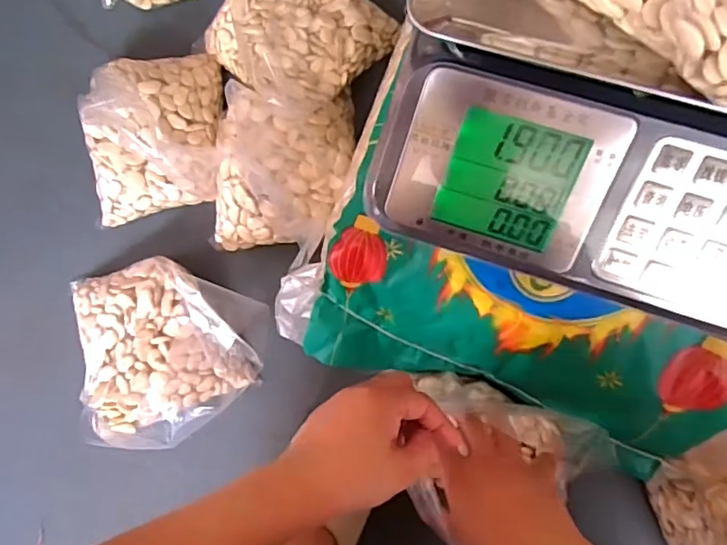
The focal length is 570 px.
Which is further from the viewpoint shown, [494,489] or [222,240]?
[222,240]

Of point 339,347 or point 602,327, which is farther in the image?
point 339,347

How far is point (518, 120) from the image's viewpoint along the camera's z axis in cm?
40.5

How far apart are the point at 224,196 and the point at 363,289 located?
182mm

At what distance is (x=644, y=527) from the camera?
61.8cm

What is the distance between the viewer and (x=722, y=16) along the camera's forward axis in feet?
1.021

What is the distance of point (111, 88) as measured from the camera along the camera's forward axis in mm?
561

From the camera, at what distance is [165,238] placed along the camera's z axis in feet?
2.089

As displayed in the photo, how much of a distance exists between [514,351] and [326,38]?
0.351 m

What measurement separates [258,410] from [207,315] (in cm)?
15.6

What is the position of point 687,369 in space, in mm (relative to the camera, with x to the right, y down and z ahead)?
(254, 77, 485)

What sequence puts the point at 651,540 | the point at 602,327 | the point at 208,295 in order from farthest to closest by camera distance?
the point at 651,540, the point at 208,295, the point at 602,327

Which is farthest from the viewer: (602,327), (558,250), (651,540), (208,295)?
(651,540)

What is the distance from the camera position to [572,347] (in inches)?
19.20

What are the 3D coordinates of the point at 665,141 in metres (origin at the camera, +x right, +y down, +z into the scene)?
(0.193, -0.085, 0.394)

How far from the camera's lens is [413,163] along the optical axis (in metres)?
0.422

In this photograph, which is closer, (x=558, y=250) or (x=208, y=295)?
(x=558, y=250)

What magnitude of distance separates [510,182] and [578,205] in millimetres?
48

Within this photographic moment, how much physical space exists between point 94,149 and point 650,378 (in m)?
0.564

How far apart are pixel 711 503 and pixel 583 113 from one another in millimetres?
368

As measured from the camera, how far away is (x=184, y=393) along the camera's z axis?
583mm

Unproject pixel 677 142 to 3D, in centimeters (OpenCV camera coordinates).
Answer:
(20.0, -8.4, 39.4)

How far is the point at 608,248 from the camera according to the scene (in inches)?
16.64
